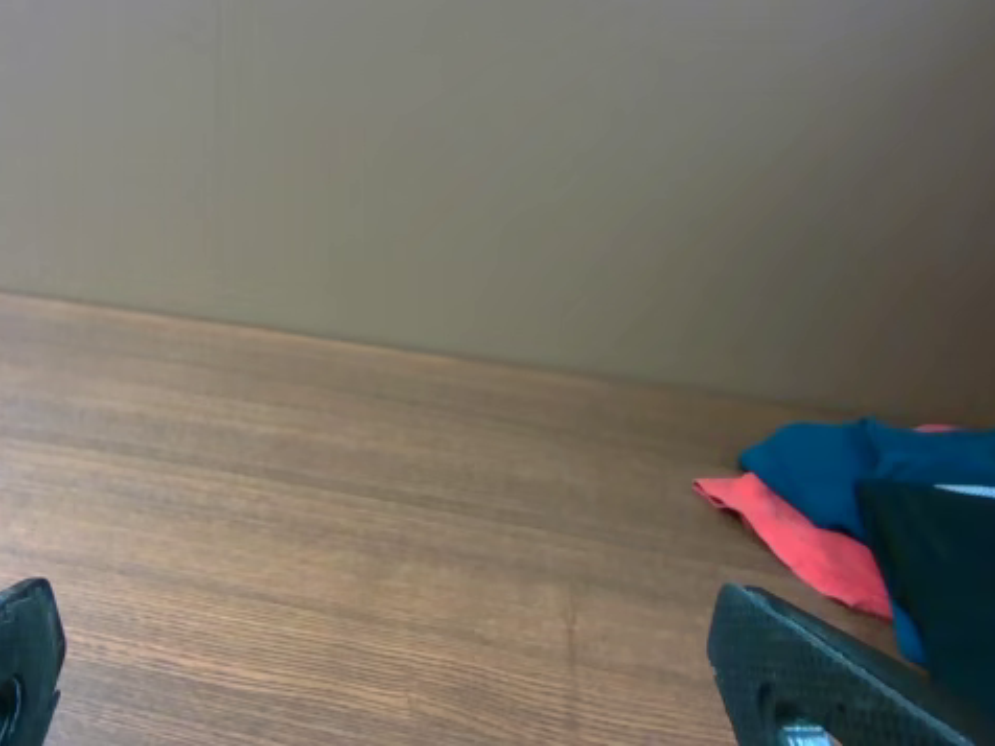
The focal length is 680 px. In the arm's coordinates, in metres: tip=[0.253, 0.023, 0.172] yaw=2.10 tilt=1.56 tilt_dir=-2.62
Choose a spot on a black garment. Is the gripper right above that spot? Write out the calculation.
Black garment: at (977, 554)
Going straight down, the gripper lands: below the picture
Offset right in the picture ~ 0.324 m
Offset up in the picture ~ 0.213 m
Picture right, in the arm's axes = (cos(yaw), sin(yaw)) = (cos(2.10), sin(2.10)) = (-0.505, 0.863)
Picture up, in the arm's axes = (-sin(yaw), cos(yaw)) = (-0.863, -0.505)
Move = offset right * picture right + offset up * picture up = 0.324 * (-0.505, 0.863) + 0.213 * (-0.863, -0.505) = (-0.347, 0.172) m
Target = tip + move = (0.253, 0.023) + (-0.347, 0.172) = (-0.094, 0.195) m
Distance to move = sqrt((-0.347)**2 + 0.172**2) = 0.387 m
Lined up (within 0.02 m)? 0.387 >= 0.02, so no
